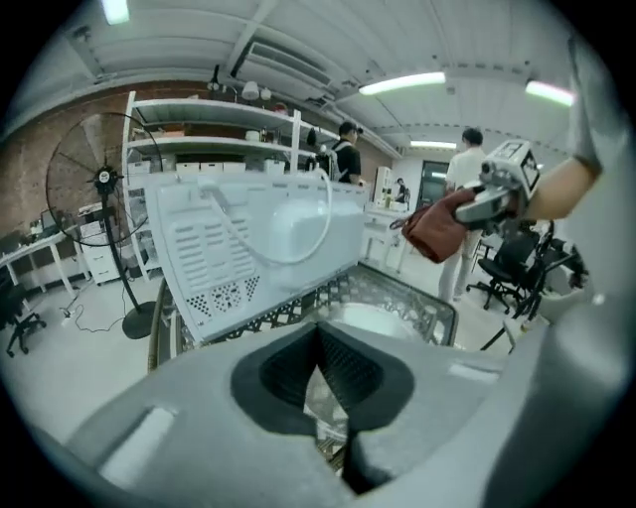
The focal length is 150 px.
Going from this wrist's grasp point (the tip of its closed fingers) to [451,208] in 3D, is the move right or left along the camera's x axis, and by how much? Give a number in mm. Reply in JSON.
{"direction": "right", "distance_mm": 197}

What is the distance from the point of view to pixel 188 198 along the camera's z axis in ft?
0.427

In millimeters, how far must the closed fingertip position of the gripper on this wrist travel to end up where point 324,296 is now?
254

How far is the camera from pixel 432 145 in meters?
2.828

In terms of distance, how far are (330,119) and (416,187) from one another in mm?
3566

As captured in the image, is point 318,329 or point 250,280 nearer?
point 318,329

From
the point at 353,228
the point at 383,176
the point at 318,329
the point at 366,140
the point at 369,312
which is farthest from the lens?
the point at 383,176

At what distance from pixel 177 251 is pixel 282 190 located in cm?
15.9

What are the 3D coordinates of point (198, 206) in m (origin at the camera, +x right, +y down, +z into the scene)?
(-0.134, -0.050, 0.141)

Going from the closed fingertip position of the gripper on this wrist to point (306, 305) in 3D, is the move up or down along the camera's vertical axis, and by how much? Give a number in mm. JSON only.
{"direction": "down", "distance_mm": 71}

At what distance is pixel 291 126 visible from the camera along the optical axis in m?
1.762

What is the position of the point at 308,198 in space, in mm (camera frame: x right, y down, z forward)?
(-13, -86, 240)

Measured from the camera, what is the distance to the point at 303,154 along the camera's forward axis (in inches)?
74.75

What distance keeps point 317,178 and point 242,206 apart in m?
0.136

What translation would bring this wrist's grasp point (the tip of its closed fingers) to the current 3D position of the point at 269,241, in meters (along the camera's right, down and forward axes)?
(-0.079, -0.067, 0.110)

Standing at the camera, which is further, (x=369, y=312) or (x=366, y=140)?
(x=366, y=140)

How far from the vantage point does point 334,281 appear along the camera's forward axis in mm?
411

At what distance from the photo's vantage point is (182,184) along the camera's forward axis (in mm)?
120

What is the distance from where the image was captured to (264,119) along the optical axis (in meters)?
1.514

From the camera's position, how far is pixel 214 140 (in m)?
1.156

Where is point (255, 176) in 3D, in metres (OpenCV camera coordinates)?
(-0.079, -0.097, 0.175)

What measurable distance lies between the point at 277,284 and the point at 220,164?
1734mm

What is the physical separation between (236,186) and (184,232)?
8.3cm

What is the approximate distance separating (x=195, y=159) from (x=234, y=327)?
2.210 metres

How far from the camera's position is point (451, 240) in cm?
17.9

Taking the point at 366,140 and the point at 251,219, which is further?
the point at 366,140

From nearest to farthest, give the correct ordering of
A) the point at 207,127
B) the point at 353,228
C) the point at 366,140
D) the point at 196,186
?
1. the point at 196,186
2. the point at 353,228
3. the point at 207,127
4. the point at 366,140
